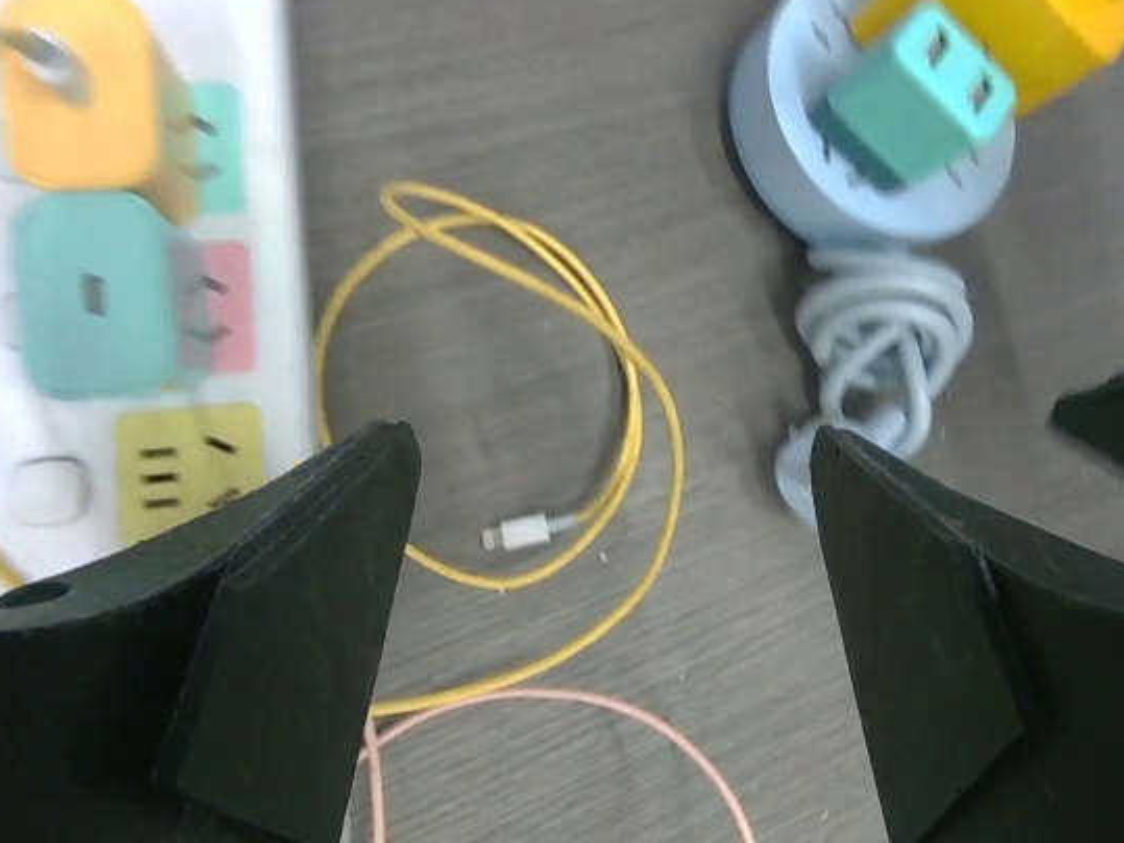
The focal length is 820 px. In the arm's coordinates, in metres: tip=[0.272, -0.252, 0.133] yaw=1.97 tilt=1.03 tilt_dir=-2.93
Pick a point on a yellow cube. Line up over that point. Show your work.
Yellow cube: pixel (124, 134)
Spot straight below the gripper: (502, 446)
Gap right in the image ≈ -0.093 m
Gap up in the image ≈ 0.065 m
Image right, in the arm's axes = (cos(yaw), sin(yaw)) = (cos(1.97), sin(1.97)) = (-0.389, 0.921)
Image up, in the arm's axes = (-sin(yaw), cos(yaw)) = (-0.921, -0.389)
Move = gap right × image right + gap up × image up = -0.093 × (-0.389, 0.921) + 0.065 × (-0.921, -0.389) = (-0.024, -0.111) m
New position = tip + move = (0.272, -0.252) + (-0.024, -0.111) = (0.248, -0.363) m
Length of the move = √((-0.024)² + (-0.111)²) = 0.114 m
Lined up already (within 0.02 m)? 0.114 ≥ 0.02, so no
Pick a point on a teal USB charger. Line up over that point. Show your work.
Teal USB charger: pixel (926, 97)
Spot straight below the gripper: (502, 446)
Gap right in the image ≈ 0.103 m
Gap up in the image ≈ 0.097 m
Image right, in the arm's axes = (cos(yaw), sin(yaw)) = (cos(1.97), sin(1.97)) = (-0.389, 0.921)
Image up, in the arm's axes = (-sin(yaw), cos(yaw)) = (-0.921, -0.389)
Move = gap right × image right + gap up × image up = 0.103 × (-0.389, 0.921) + 0.097 × (-0.921, -0.389) = (-0.129, 0.057) m
New position = tip + move = (0.272, -0.252) + (-0.129, 0.057) = (0.143, -0.195) m
Length of the move = √((-0.129)² + 0.057²) = 0.141 m
Lined up already (within 0.02 m)? 0.141 ≥ 0.02, so no
